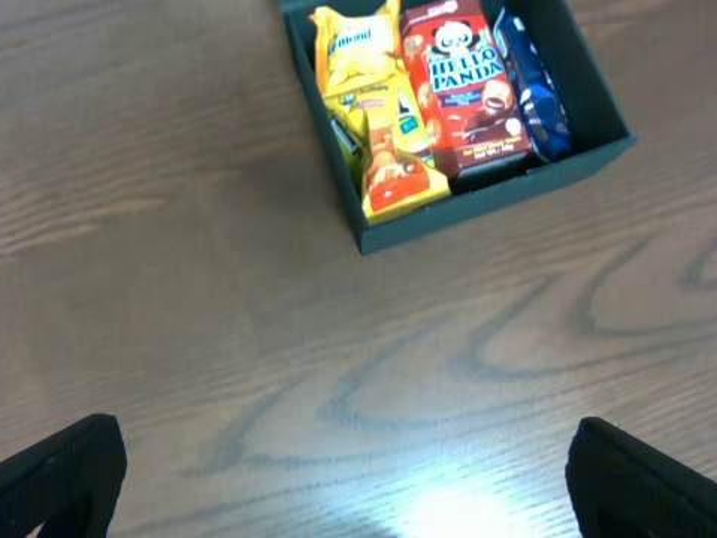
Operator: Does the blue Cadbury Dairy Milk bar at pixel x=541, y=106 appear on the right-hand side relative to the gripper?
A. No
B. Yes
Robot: B
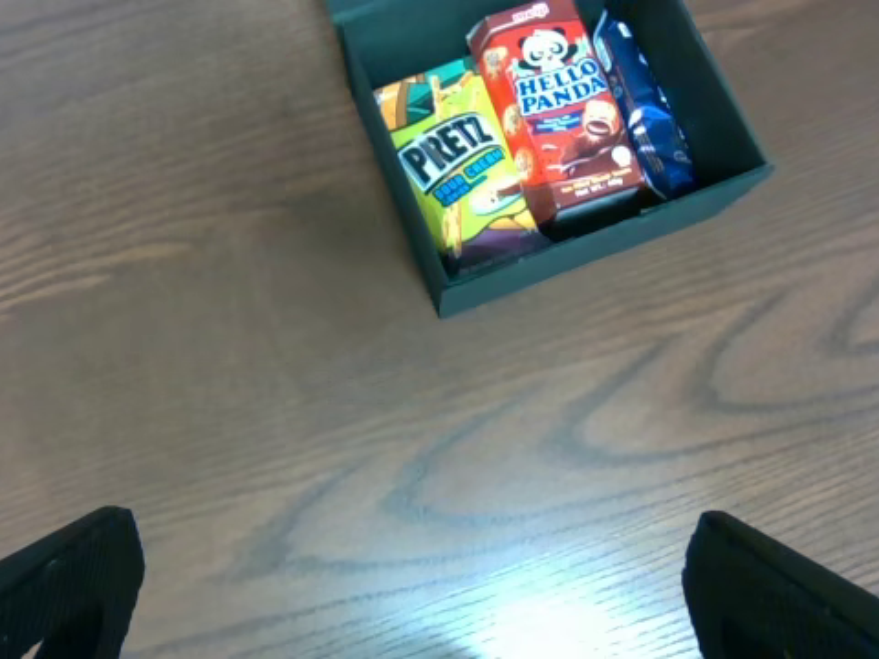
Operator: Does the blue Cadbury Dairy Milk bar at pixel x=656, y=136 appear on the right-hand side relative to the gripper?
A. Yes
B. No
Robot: A
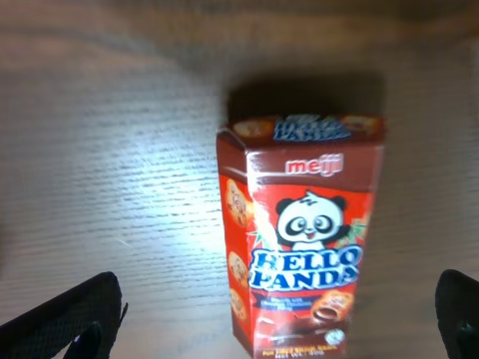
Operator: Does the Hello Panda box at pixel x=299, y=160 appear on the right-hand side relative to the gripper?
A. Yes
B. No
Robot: A
